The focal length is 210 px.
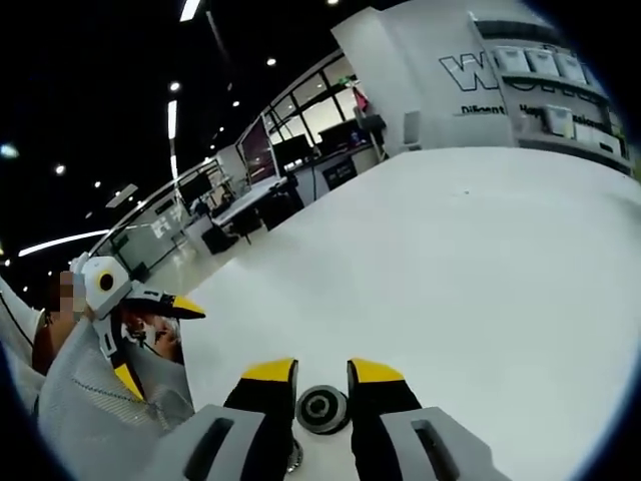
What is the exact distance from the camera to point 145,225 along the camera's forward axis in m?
3.66

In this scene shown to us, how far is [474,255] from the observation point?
0.22 m

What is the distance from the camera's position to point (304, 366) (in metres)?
0.19

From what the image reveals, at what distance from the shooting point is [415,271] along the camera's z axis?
0.24 m

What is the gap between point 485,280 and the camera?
0.596ft

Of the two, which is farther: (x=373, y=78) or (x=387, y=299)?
(x=373, y=78)

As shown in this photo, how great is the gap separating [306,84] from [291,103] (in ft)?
1.79

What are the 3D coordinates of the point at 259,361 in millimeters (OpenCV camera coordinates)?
(-74, 123, 218)

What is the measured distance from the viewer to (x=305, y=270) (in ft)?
1.15

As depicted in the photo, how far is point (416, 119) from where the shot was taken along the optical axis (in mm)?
1663

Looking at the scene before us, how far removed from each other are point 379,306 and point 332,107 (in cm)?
368.2

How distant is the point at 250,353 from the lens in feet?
0.77

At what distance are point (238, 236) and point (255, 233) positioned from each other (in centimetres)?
46.7

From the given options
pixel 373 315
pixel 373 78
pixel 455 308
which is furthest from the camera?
pixel 373 78

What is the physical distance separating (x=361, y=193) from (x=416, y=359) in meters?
0.52

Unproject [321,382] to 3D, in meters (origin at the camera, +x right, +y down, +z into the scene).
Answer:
(-0.002, 0.116, 0.170)

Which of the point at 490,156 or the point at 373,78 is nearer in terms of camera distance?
the point at 490,156

